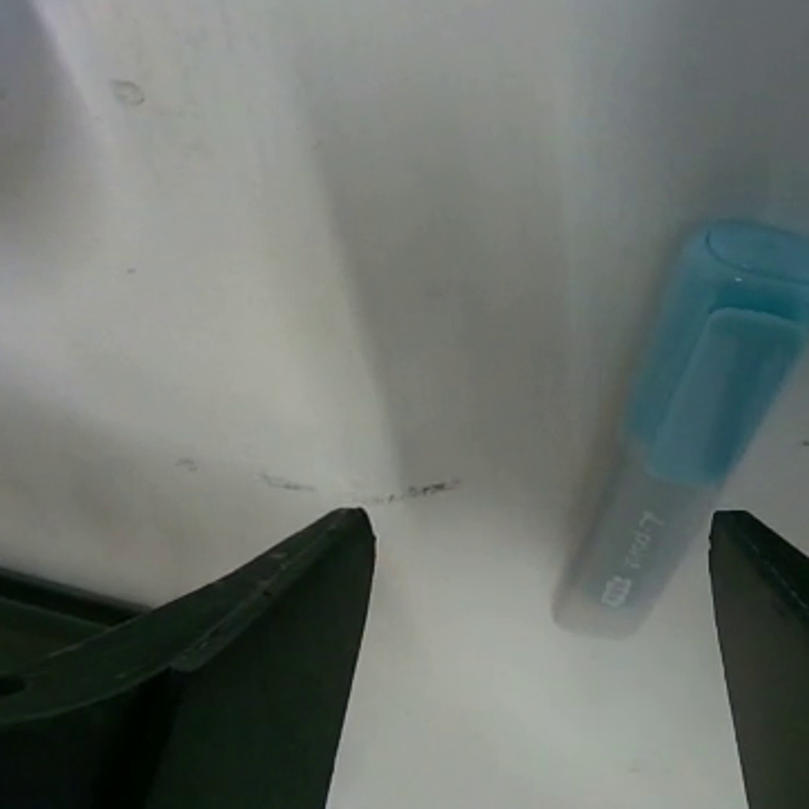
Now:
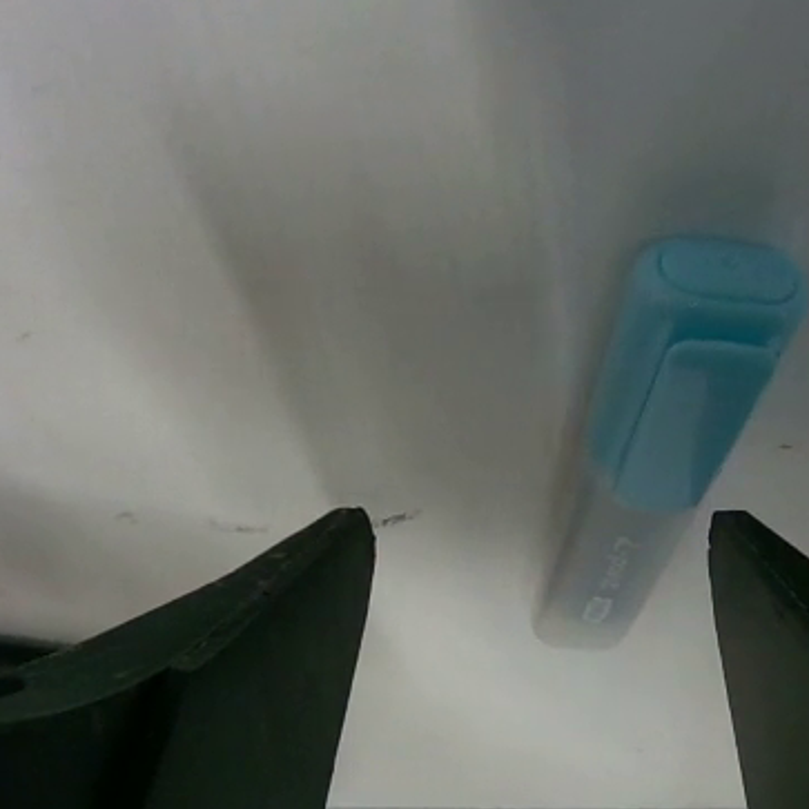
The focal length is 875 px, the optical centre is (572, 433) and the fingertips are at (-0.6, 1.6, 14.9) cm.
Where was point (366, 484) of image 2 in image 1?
[414, 446]
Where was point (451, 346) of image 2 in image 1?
[510, 310]
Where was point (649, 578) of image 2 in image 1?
[668, 561]
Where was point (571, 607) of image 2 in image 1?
[592, 586]
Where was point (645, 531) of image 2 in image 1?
[670, 508]
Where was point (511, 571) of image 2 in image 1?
[536, 551]
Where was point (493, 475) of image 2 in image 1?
[532, 447]
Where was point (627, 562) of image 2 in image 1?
[650, 540]
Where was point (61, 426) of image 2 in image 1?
[146, 365]
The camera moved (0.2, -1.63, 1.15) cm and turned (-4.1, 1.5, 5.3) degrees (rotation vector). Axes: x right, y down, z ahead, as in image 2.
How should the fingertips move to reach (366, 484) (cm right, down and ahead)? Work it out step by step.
Match in image 1: (414, 446)
Lens distortion: small
Corrected for the turn = (414, 446) rotated by (4.1, -1.5, -5.3) degrees = (389, 399)
Parallax in y = 399 - 484 = -85 px
Pixels from centre = 399 - 433 = -34 px
Depth = (focal length * move down - pixels from centre * move ahead) / parallax = (875 * (-1.63) - (-34) * 1.15) / (-85) = (-1426.25 - (-39.1)) / (-85) = -1387.15 / (-85) = 16.3 cm
Right of the camera = (x - centre x) * depth / focal length = (366 - 572) * 16.3 / 875 = -3.8 cm
Down from the camera = (y - centre y) * depth / focal length = (484 - 433) * 16.3 / 875 = 1.0 cm
Offset = (right, down, depth) - fingertips = (-3.8, 1.0, 16.3) - (-0.6, 1.6, 14.9) = (-3.2, -0.6, 1.4) cm
Would the fingertips close on that exact spot? maybe
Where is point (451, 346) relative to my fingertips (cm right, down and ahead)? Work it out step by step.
Match in image 1: (510, 310)
Lens distortion: small
Corrected for the turn = (510, 310) rotated by (4.1, -1.5, -5.3) degrees = (472, 253)
Parallax in y = 253 - 346 = -93 px
Pixels from centre = 253 - 433 = -180 px
Depth = (focal length * move down - pixels from centre * move ahead) / parallax = (875 * (-1.63) - (-180) * 1.15) / (-93) = (-1426.25 - (-207)) / (-93) = -1219.25 / (-93) = 13.1 cm
Right of the camera = (x - centre x) * depth / focal length = (451 - 572) * 13.1 / 875 = -1.8 cm
Down from the camera = (y - centre y) * depth / focal length = (346 - 433) * 13.1 / 875 = -1.3 cm
Offset = (right, down, depth) - fingertips = (-1.8, -1.3, 13.1) - (-0.6, 1.6, 14.9) = (-1.2, -2.9, -1.8) cm
Would the fingertips close on that exact spot? no
